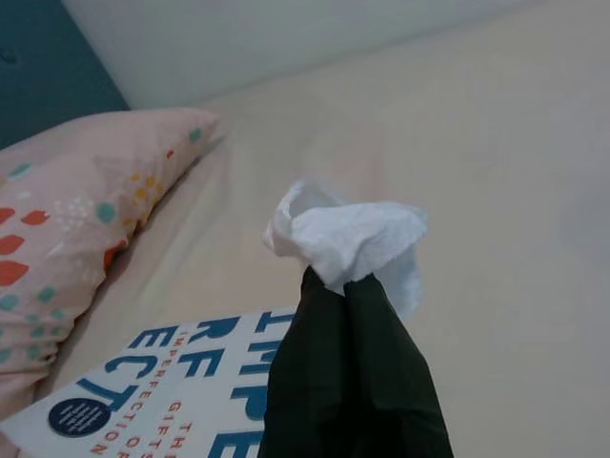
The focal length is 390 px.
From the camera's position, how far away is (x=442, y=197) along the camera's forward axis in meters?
0.351

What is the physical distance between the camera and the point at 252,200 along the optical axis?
1.569 ft

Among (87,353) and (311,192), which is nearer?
(311,192)

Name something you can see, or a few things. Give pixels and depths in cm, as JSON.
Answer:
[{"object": "crumpled tissue", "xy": [348, 234], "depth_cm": 9.1}]

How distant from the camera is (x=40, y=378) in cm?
33.9

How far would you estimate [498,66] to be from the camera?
0.519 metres

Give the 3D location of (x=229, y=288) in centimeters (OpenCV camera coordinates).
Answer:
(-7.3, 5.4, 35.9)

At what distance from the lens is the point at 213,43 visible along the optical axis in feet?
2.833

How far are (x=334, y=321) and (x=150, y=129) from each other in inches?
22.02

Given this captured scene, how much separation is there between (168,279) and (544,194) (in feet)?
1.190

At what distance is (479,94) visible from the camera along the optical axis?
476mm

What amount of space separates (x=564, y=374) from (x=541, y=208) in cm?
14.2

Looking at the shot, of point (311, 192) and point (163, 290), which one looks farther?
point (163, 290)

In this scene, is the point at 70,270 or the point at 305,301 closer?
the point at 305,301

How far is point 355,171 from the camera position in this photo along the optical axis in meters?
0.440

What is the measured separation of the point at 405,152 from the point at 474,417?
0.297 meters

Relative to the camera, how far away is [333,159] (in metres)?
0.481

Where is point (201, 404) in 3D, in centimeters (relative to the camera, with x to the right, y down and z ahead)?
(-6.5, 10.7, 23.8)
